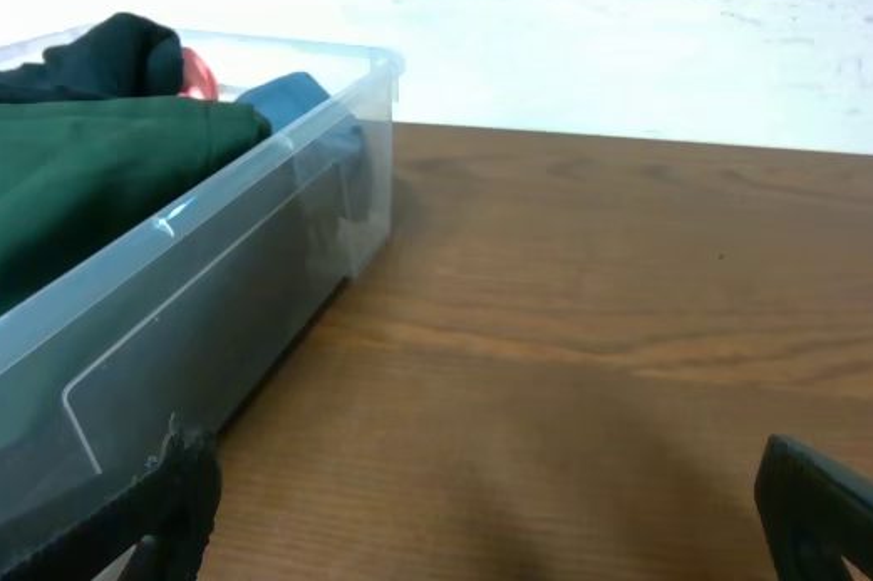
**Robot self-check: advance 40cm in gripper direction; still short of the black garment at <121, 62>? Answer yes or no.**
No

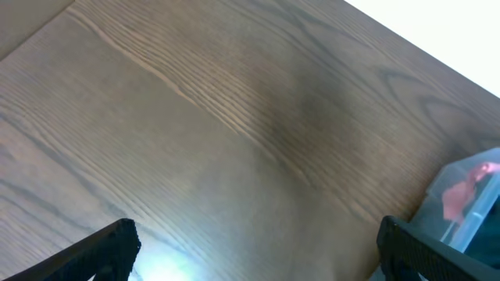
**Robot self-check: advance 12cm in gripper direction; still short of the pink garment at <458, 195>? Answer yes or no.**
Yes

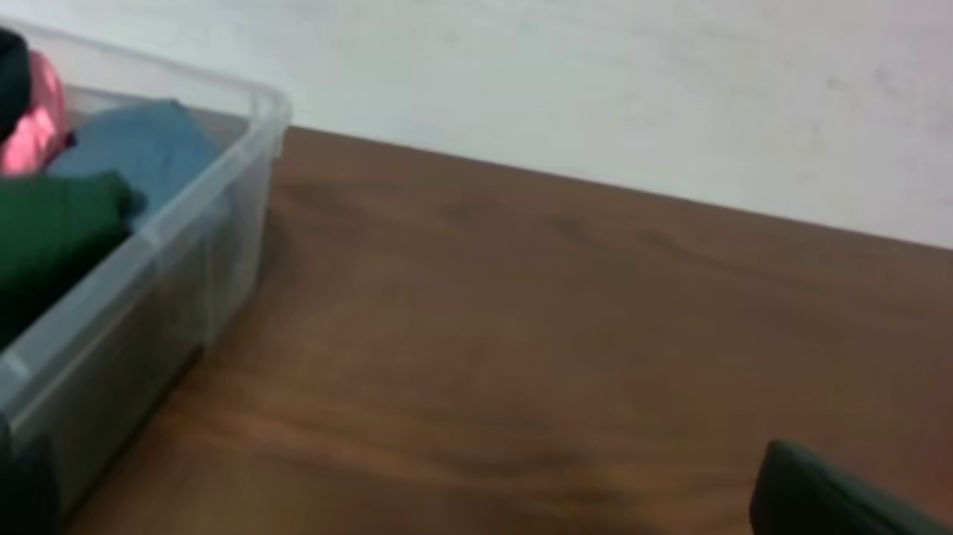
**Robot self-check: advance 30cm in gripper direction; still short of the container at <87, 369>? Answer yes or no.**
No

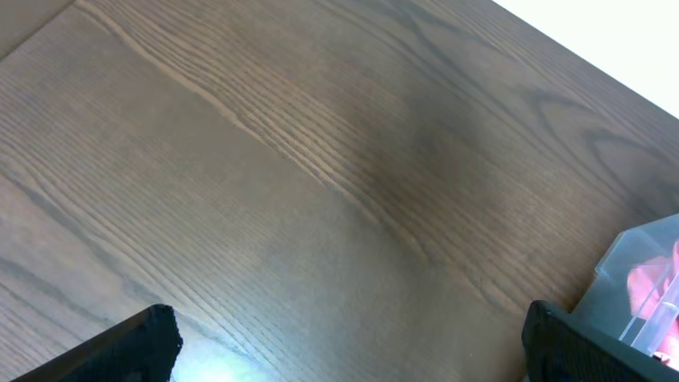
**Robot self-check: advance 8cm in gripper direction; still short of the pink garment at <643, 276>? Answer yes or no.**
Yes

